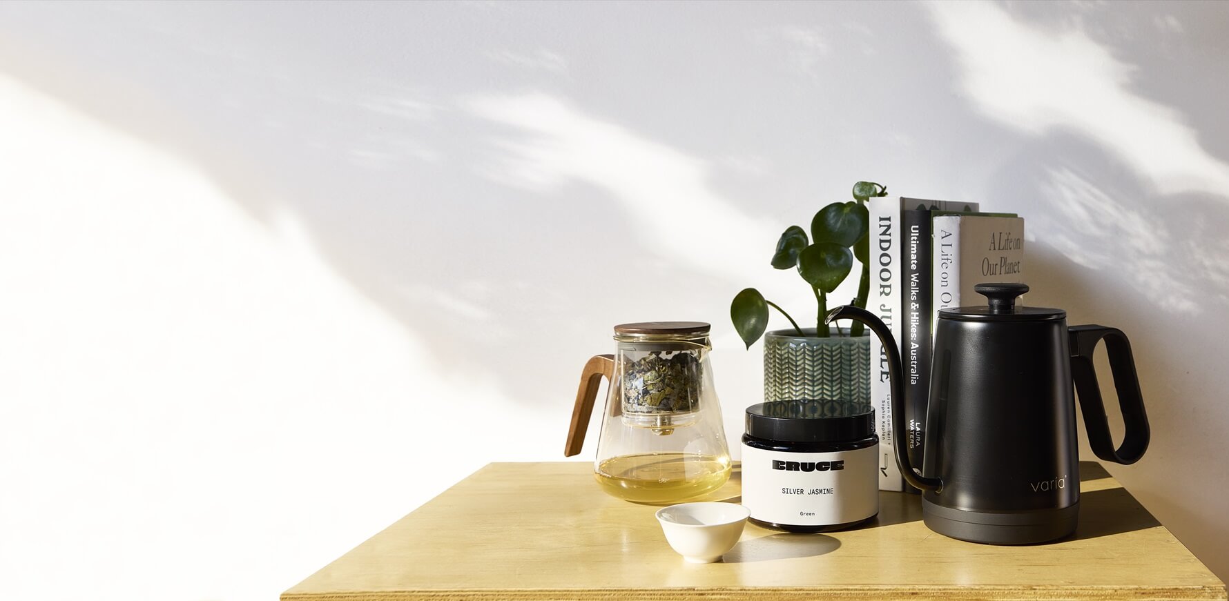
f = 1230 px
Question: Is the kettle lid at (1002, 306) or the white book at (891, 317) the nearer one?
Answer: the kettle lid

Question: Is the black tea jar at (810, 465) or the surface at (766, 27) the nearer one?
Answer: the black tea jar at (810, 465)

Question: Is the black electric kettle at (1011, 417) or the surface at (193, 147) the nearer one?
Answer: the black electric kettle at (1011, 417)

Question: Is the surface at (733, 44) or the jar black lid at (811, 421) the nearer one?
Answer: the jar black lid at (811, 421)

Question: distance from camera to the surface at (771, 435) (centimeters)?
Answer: about 99 centimeters

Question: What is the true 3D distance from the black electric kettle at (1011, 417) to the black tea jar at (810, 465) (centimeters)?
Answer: about 16 centimeters

